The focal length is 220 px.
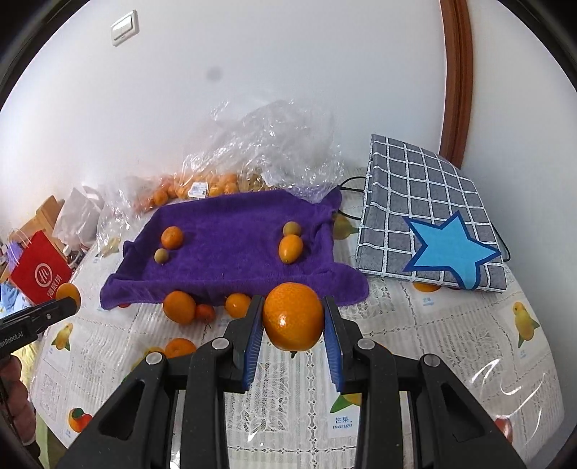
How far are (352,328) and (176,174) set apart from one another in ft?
1.874

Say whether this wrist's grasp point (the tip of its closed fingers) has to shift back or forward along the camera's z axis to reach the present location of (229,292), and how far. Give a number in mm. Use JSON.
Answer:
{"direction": "forward", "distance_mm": 118}

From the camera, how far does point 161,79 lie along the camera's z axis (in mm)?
362

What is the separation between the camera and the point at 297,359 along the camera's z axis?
206mm

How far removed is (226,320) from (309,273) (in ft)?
0.387

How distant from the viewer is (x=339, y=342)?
0.241ft

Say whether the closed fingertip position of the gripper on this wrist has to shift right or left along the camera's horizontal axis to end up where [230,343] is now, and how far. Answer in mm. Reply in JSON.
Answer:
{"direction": "left", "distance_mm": 24}

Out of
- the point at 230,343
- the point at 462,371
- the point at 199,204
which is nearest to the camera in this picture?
the point at 230,343

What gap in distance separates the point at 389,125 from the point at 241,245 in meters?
0.458

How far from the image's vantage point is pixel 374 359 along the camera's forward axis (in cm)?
6.4

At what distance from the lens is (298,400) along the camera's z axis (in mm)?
172

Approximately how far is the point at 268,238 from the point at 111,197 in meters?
0.429

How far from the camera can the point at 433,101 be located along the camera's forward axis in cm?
39.4

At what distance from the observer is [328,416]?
15.4 centimetres

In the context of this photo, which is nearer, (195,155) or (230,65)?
(230,65)

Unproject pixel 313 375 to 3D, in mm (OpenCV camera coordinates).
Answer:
(20, 127, 192)

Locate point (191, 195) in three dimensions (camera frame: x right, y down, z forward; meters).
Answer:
(-0.236, -0.117, 0.473)

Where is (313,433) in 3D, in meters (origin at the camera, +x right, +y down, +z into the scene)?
(0.018, 0.166, 0.144)

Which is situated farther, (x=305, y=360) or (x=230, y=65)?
(x=230, y=65)

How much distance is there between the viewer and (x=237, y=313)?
232mm

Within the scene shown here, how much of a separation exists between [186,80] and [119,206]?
13.49 inches

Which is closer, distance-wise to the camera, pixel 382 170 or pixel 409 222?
pixel 409 222

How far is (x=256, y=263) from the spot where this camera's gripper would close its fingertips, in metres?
0.185

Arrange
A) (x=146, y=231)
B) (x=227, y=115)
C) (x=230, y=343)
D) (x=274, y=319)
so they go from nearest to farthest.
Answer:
(x=230, y=343)
(x=274, y=319)
(x=146, y=231)
(x=227, y=115)

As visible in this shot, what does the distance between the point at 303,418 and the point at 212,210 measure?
0.372m

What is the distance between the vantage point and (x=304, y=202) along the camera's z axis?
374 mm

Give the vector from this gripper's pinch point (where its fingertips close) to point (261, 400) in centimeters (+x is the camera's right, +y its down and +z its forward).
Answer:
(-3.1, 11.1, 4.4)
